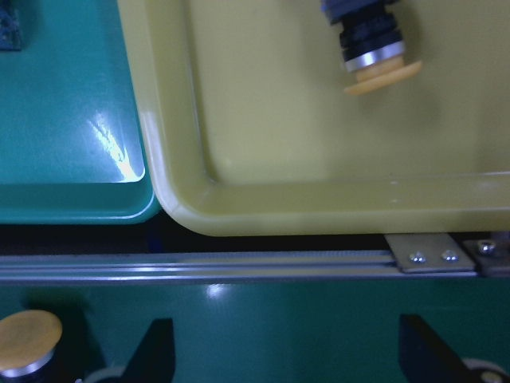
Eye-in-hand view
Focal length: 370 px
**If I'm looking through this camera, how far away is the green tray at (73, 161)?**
Roughly 249 millimeters from the viewpoint.

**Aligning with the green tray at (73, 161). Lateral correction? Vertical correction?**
Move the gripper 135 millimeters to the left and 68 millimeters up.

